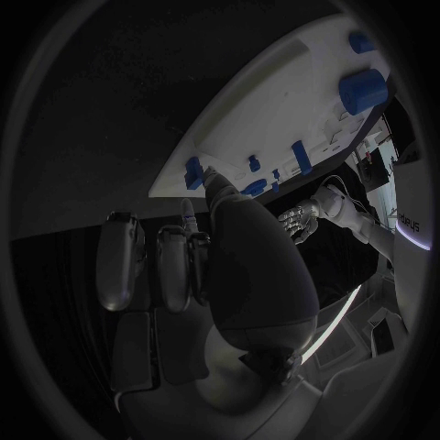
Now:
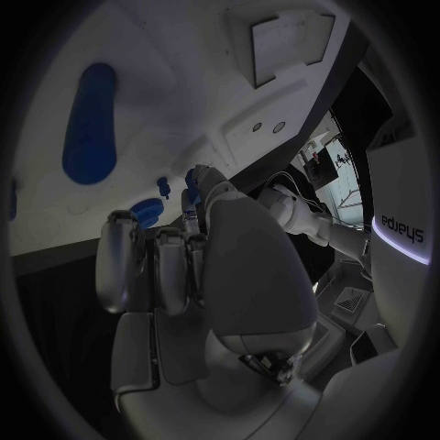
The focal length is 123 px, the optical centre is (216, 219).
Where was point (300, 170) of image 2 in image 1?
[353, 168]
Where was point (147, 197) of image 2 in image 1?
[263, 178]
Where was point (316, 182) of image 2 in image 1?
[368, 184]
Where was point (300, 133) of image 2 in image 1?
[349, 146]
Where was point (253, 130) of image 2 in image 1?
[322, 151]
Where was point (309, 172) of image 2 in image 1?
[361, 172]
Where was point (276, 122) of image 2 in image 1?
[334, 146]
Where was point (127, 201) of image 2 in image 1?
[255, 178]
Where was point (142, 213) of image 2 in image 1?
[258, 186]
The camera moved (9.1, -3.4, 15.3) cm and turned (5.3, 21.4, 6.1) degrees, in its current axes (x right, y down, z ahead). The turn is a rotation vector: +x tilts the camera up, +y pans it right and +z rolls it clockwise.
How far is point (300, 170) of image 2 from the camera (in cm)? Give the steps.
In image 1: (353, 168)
Lens distortion: too large to triangulate
Estimated depth: about 123.3 cm
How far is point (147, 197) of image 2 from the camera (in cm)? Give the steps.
In image 1: (263, 178)
Lens distortion: too large to triangulate
Estimated depth: about 15.5 cm
